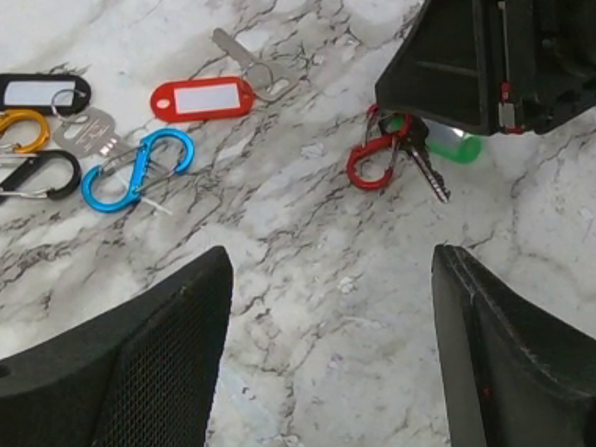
Which sits in front relative to the camera, the spot at pixel (10,182) or the spot at pixel (552,116)?
Answer:
the spot at pixel (552,116)
Which of the spot at pixel (457,221) or the spot at pixel (176,333) is the shorter distance from the camera?
Answer:
the spot at pixel (176,333)
Estimate the camera's range to the spot at pixel (80,132). Measure in centimetres.
Answer:
28.7 cm
So how far away from us is the spot at pixel (477,149) in this picture? Measure in centimetres.
Answer:
30.4 cm
If you measured straight from the spot at pixel (176,333) to the spot at pixel (80,132) with a ruler, what would you get? Measure in centimetres.
Answer:
20.7 cm
